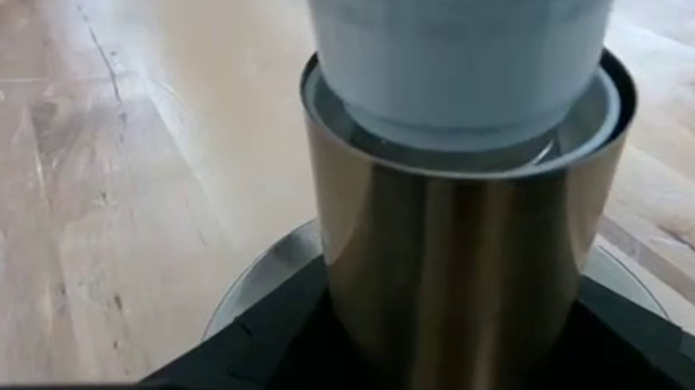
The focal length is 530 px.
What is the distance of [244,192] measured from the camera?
0.574 ft

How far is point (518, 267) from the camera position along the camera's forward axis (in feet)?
0.205

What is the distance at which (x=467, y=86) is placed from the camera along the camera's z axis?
0.051 m

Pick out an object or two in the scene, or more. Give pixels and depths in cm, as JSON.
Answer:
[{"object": "metal socket", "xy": [453, 268], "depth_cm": 6.3}]

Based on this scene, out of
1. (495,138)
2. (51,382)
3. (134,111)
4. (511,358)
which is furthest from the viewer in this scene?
(134,111)

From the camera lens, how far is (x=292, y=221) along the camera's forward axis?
16.3 centimetres

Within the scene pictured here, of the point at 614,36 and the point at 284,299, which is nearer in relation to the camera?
the point at 284,299

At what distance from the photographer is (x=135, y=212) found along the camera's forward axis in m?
0.173

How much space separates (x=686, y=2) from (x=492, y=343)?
28.4 centimetres

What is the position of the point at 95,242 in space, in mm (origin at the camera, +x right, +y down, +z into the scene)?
(-74, 14, 163)

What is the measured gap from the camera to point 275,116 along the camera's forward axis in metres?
0.209

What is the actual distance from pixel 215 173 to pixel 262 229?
35 mm

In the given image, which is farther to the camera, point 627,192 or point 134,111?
point 134,111

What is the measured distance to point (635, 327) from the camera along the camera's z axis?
0.071 m

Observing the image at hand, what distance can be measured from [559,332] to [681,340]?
0.69 inches

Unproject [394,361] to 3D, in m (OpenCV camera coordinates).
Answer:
(0.007, 0.025, 0.080)

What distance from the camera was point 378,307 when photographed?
7.3cm

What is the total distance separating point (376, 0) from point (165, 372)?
0.155 feet
